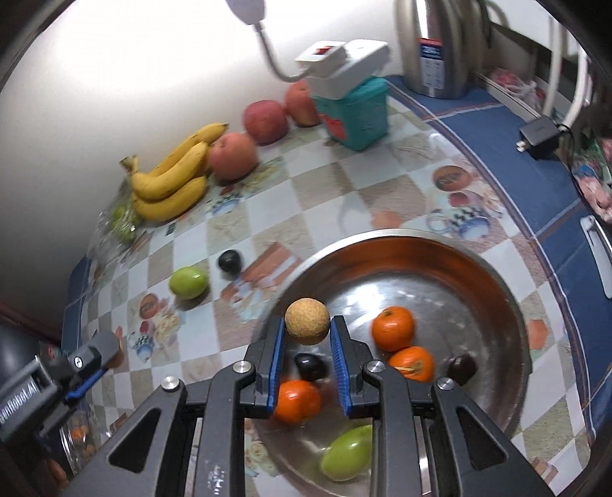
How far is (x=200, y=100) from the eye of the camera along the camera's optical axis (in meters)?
0.32

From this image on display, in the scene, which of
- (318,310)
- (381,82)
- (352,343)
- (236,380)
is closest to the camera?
(236,380)

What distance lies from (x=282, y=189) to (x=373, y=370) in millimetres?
261

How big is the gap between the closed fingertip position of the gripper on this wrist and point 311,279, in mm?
80

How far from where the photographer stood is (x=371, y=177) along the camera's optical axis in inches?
10.13

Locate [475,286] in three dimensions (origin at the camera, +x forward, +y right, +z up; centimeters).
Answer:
(16.1, 14.5, -2.0)

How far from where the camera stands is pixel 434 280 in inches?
7.37

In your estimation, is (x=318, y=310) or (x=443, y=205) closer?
(x=318, y=310)

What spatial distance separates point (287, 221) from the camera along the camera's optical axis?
269mm

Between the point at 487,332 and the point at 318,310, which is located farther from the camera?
the point at 487,332

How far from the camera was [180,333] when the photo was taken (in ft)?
0.85

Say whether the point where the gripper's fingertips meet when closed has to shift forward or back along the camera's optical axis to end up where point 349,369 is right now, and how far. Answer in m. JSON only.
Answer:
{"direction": "back", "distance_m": 0.050}

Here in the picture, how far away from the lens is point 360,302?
207 millimetres

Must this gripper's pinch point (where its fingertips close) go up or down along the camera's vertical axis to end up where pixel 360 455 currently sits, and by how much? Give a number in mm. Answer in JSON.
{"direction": "down", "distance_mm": 106}

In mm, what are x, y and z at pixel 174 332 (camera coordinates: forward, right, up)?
(263, -170, -90)

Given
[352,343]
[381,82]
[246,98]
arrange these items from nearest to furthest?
[352,343]
[381,82]
[246,98]

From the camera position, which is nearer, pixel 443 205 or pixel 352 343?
pixel 352 343

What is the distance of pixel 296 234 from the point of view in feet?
0.85

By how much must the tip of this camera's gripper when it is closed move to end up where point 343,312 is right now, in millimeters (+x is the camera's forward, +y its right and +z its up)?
(80, 34, -8)

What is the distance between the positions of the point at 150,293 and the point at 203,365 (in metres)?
0.16

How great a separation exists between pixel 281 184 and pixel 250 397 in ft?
0.89

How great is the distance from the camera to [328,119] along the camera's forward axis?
26.3 cm

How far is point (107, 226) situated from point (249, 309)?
1.587ft

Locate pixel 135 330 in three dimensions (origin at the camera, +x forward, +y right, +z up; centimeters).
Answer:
(29.1, -27.0, -10.7)

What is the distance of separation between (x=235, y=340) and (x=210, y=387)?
0.17 meters

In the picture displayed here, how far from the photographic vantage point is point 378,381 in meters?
0.07
